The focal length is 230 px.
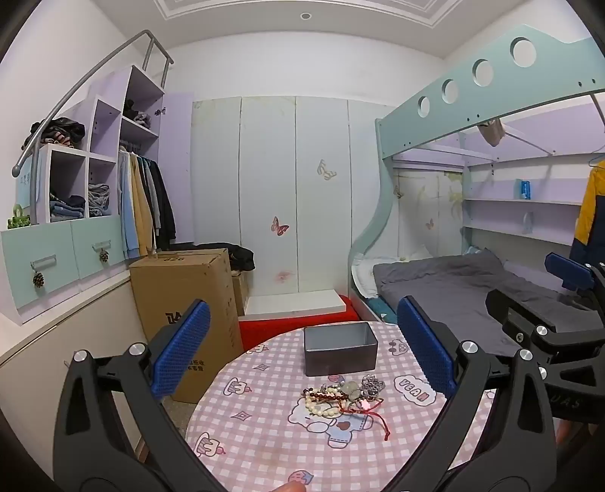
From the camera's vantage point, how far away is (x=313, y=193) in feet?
5.240

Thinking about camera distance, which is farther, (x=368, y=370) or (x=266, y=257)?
(x=266, y=257)

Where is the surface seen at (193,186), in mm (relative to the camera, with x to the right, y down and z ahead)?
(-767, -319, 1480)

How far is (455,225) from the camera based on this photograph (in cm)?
175.1

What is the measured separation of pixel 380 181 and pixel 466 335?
4.018 feet

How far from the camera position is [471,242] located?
175.6 cm

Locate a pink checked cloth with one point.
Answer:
(264, 435)

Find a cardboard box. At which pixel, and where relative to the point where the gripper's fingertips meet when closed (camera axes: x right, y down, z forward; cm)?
[183, 285], offset (-49.9, 18.3, 72.9)

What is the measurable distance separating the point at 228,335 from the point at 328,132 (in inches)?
55.93

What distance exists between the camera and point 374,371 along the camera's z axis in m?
0.392

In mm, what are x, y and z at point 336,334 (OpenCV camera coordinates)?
(72, 225, 481)

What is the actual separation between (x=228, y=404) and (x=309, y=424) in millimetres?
144

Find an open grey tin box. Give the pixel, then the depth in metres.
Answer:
(340, 350), 0.388 metres

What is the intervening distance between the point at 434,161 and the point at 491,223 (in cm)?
69.9

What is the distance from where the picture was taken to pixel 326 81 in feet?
5.036

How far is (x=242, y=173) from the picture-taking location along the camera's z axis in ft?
4.989

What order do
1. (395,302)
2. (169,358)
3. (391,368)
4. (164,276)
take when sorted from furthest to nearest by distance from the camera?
(395,302) > (164,276) > (391,368) > (169,358)

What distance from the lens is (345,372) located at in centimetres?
39.6

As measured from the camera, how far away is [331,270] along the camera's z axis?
167.7 centimetres

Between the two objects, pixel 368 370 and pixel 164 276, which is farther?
pixel 164 276
